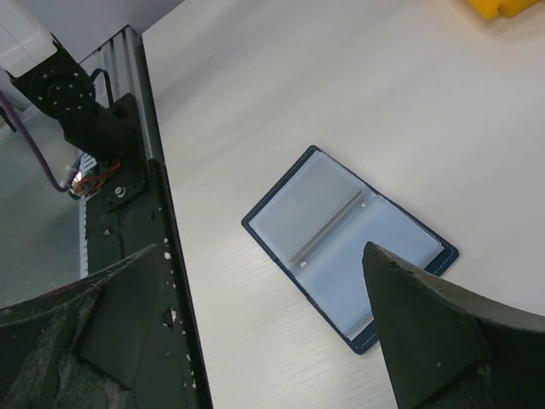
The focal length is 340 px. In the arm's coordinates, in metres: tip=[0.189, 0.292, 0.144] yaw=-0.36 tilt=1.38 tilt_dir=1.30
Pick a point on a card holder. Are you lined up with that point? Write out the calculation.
Card holder: at (315, 221)
Spot straight below the gripper: (334, 306)
Offset right in the picture: about -0.011 m
Offset up in the picture: about 0.071 m
Picture right, in the arm's axes = (cos(yaw), sin(yaw)) = (cos(-0.36), sin(-0.36)) = (0.936, -0.352)
Picture up, in the arm's axes = (-sin(yaw), cos(yaw)) = (0.352, 0.936)
Move = offset right * picture right + offset up * picture up = -0.011 * (0.936, -0.352) + 0.071 * (0.352, 0.936) = (0.015, 0.070) m
New position = tip + move = (0.189, 0.292) + (0.015, 0.070) = (0.204, 0.362) m
Distance to move = sqrt(0.015^2 + 0.070^2) = 0.072 m
Lined up (within 0.02 m)? 0.072 >= 0.02, so no
